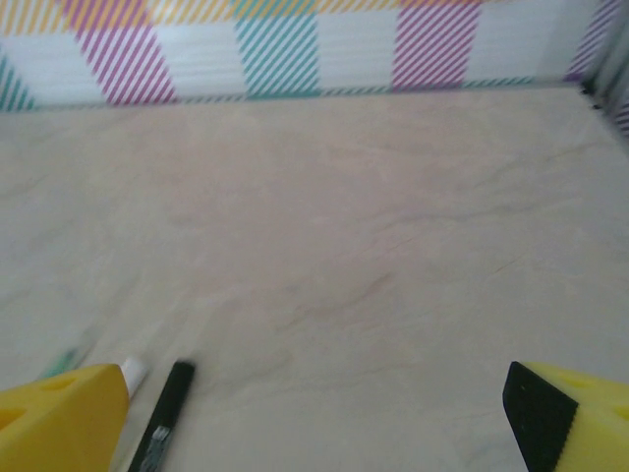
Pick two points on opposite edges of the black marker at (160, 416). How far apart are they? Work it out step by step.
True span ≈ 1.4 cm
Endpoints: (152, 413), (175, 423)
Span in the image = √((175 - 152)² + (423 - 413)²) = 25 px
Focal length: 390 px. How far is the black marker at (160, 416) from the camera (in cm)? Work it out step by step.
Distance from the camera = focal length · true span / span in the image = 390 · 1.4 / 25 = 21.8 cm
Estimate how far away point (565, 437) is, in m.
0.072
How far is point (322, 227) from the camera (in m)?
0.326
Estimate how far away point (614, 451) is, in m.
0.061
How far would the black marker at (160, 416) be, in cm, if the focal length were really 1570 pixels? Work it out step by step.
Distance from the camera = focal length · true span / span in the image = 1570 · 1.4 / 25 = 87.9 cm
